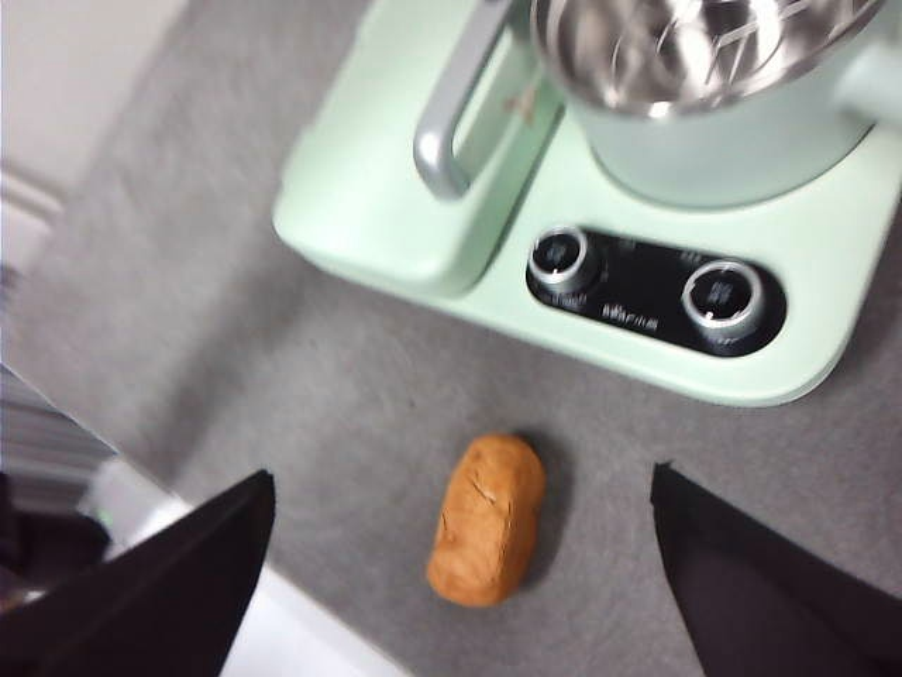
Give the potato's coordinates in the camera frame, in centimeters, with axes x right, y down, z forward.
(1.1, 10.7, 33.0)
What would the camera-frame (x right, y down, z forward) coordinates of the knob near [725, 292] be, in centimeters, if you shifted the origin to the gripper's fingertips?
(11.7, -4.9, 16.4)
